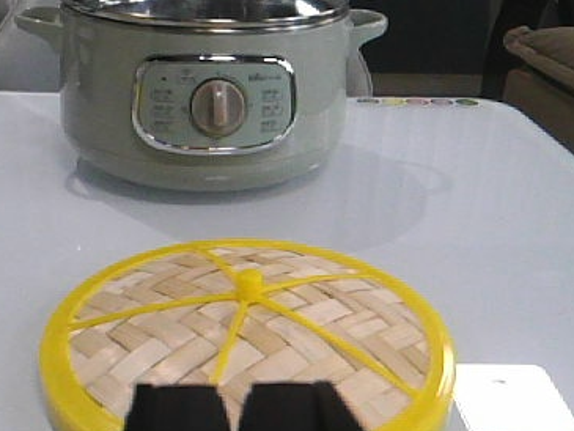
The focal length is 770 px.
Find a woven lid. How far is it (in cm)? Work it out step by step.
Location: (228, 313)
Edges: (41, 351), (452, 353)
Apparent size = √((452 - 41)² + (353 - 351)²) = 411 px
Physical size ≈ 21.5 cm
Depth = focal length × physical size / apparent size = 770 × 21.5 / 411 = 40.3 cm
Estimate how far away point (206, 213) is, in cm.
60.1
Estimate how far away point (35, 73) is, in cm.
94.4
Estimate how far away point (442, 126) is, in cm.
80.7
